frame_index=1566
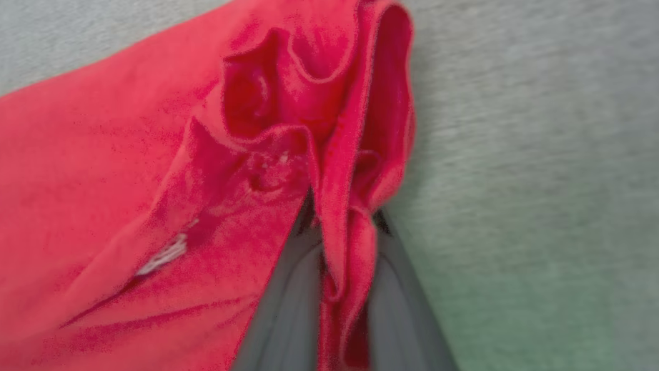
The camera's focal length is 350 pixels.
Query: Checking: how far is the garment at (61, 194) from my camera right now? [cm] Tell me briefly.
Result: Approximately 13 centimetres.
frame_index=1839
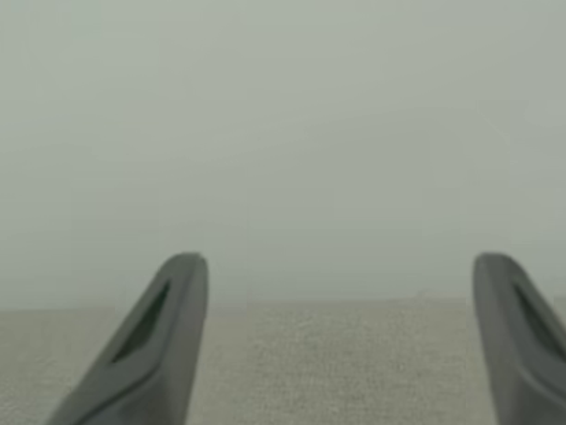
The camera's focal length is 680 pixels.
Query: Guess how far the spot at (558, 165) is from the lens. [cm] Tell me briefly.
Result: The camera is 58 centimetres from the spot at (558, 165).
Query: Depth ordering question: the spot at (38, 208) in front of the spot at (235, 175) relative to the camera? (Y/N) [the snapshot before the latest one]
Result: N
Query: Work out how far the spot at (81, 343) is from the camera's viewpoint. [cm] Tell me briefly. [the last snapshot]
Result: The spot at (81, 343) sits about 45 centimetres away.
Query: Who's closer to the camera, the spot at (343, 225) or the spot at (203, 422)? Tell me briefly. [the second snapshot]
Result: The spot at (203, 422) sits closer.
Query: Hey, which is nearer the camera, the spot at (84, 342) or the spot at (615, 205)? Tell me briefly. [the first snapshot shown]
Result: It looks like the spot at (615, 205) is nearer.
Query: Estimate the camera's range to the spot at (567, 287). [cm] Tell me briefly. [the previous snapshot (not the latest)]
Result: Roughly 8 centimetres.
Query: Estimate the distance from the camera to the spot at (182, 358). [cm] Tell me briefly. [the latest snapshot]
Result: Roughly 9 centimetres.
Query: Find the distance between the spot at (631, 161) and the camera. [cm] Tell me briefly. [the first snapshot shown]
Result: Looks like 8 centimetres.
